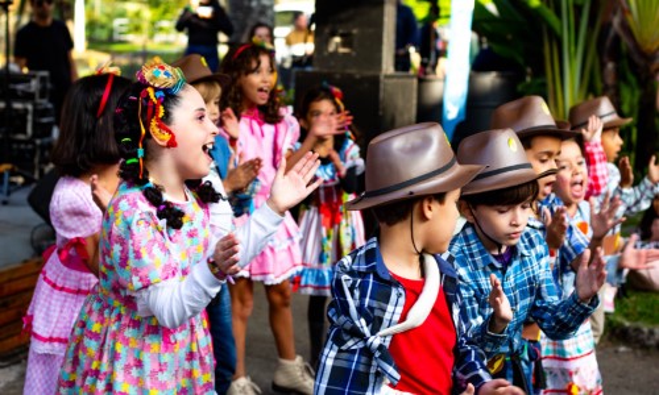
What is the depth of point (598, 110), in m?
6.434
